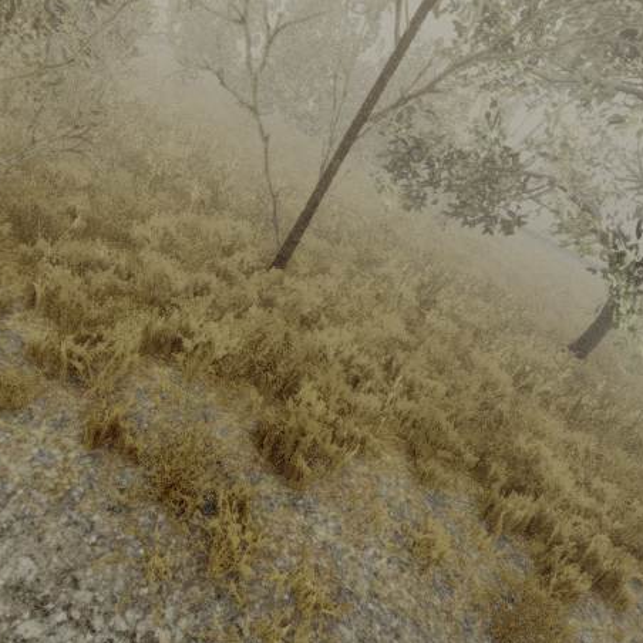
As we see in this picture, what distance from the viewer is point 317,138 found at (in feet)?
68.5

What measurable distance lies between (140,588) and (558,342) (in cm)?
1065

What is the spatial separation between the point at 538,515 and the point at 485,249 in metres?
13.2

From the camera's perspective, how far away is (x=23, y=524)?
103 inches

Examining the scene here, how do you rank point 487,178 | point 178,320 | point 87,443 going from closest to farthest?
point 87,443, point 178,320, point 487,178

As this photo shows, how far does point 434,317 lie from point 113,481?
233 inches

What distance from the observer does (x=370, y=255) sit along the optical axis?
9557mm

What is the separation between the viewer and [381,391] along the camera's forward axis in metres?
6.07

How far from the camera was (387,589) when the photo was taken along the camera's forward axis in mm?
3525

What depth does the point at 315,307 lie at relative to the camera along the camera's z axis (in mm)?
6072

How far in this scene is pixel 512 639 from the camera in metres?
3.56

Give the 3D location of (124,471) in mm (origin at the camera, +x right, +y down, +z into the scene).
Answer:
(-1412, 1065, 3208)

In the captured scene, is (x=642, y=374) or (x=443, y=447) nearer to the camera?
(x=443, y=447)

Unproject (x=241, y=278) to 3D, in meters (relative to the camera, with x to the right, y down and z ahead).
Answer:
(-1.15, -0.63, 6.39)

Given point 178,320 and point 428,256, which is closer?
point 178,320

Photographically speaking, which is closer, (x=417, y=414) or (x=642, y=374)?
(x=417, y=414)

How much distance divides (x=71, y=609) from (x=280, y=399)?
2802mm

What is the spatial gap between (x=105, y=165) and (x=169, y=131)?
3.04m

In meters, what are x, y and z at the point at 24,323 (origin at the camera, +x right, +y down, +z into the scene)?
(-2.65, 0.01, 3.92)

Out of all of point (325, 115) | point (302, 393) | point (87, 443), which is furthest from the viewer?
point (325, 115)

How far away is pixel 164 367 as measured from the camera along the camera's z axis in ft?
14.4

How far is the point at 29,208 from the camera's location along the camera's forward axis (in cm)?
461

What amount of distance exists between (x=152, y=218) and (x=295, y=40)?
12.6m
